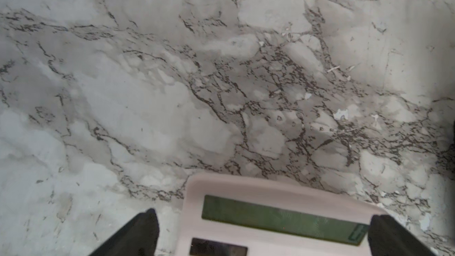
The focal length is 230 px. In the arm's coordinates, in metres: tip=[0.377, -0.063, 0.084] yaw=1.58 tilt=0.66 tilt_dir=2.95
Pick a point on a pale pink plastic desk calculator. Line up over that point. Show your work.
Pale pink plastic desk calculator: pixel (270, 238)
Where the gripper would land: (252, 203)
Offset right in the picture ≈ 0.012 m
Offset up in the picture ≈ -0.020 m
Picture right, in the arm's axes = (cos(yaw), sin(yaw)) = (cos(1.58), sin(1.58)) = (-0.009, 1.000)
Picture up, in the arm's axes = (-sin(yaw), cos(yaw)) = (-1.000, -0.009)
Move = offset right * picture right + offset up * picture up = 0.012 * (-0.009, 1.000) + (-0.020) * (-1.000, -0.009) = (0.020, 0.012) m
Goal = tip + move = (0.377, -0.063) + (0.020, 0.012) = (0.397, -0.051) m
Distance to move = sqrt(0.020^2 + 0.012^2) = 0.023 m
Already lined up (within 0.02 m)? 0.023 >= 0.02, so no
